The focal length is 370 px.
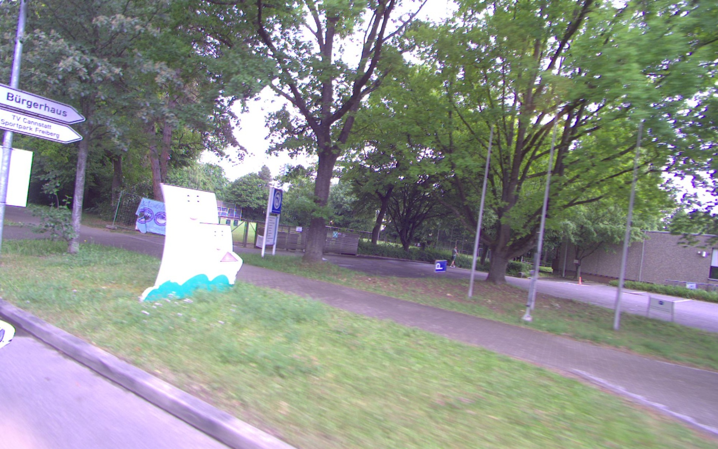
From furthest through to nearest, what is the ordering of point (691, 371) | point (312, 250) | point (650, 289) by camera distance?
point (650, 289), point (312, 250), point (691, 371)

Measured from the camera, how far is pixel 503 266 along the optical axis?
16.6 m

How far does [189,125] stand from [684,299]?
30271 millimetres

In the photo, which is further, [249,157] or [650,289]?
[650,289]

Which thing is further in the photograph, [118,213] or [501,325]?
[118,213]

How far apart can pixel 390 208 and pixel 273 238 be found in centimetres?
1907

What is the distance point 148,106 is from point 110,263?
11.3 feet

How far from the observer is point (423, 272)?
2029cm

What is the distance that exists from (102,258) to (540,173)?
2288 centimetres

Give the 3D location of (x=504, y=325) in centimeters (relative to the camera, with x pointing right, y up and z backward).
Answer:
(344, -211, -885)

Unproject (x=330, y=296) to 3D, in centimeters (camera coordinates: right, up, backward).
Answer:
(-77, -151, -939)

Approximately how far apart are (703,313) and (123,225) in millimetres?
30904

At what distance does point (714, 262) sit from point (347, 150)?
28.8m

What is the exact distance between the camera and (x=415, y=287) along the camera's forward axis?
42.9ft

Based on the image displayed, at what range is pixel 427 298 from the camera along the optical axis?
11467 millimetres

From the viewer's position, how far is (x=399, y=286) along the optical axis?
41.9ft

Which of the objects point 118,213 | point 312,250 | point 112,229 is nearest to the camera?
point 312,250

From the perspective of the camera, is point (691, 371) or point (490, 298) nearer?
point (691, 371)

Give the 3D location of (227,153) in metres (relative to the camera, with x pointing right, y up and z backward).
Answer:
(-10.10, 5.89, -28.02)

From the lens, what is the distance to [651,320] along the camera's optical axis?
1285cm

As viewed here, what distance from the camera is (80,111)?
29.5 feet

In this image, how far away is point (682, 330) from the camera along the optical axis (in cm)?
1164

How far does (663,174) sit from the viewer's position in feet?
48.7
